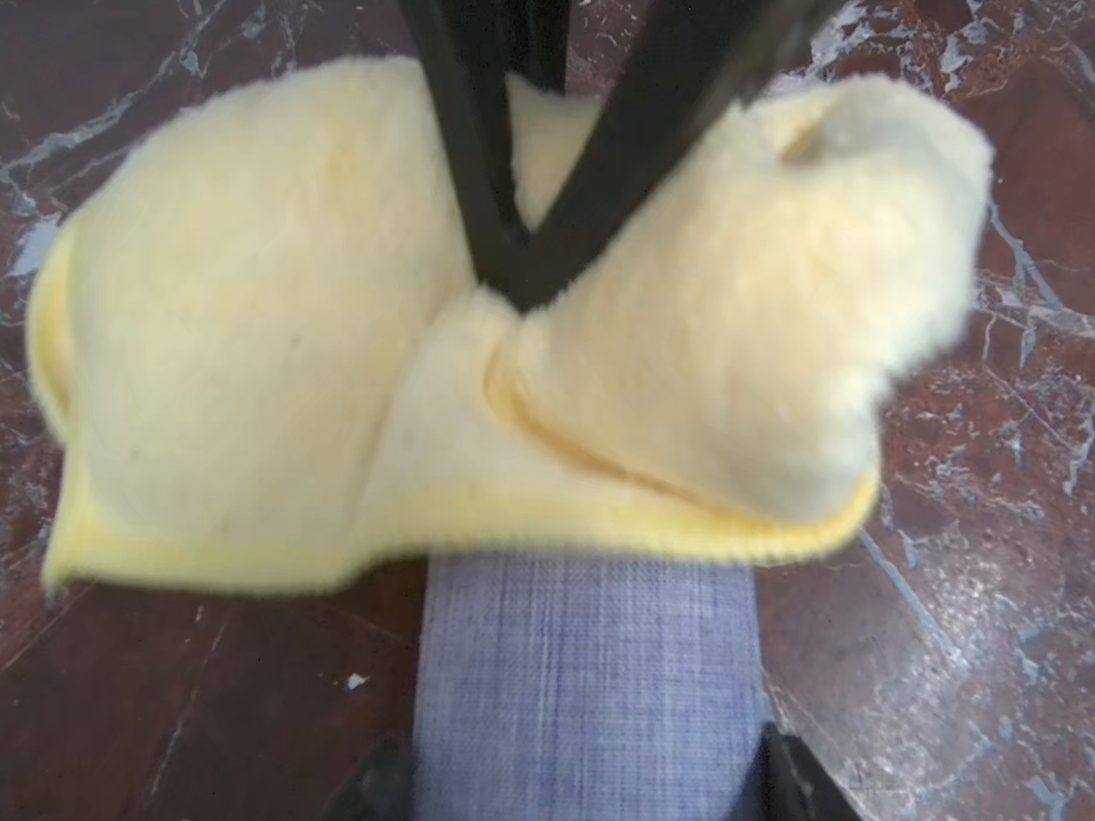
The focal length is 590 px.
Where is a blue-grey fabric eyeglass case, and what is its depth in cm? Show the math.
Pixel: (580, 714)
Endpoints: (415, 759), (756, 759)
Apparent size = 756 − 415 = 341 px
Actual size ≈ 5.2 cm
Depth = focal length × actual size ÷ apparent size = 590 × 5.2 ÷ 341 = 9.0 cm
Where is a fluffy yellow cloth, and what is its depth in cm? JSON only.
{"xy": [480, 329], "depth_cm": 9.7}
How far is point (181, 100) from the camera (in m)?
0.19
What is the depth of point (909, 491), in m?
0.14
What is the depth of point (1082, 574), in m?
0.13
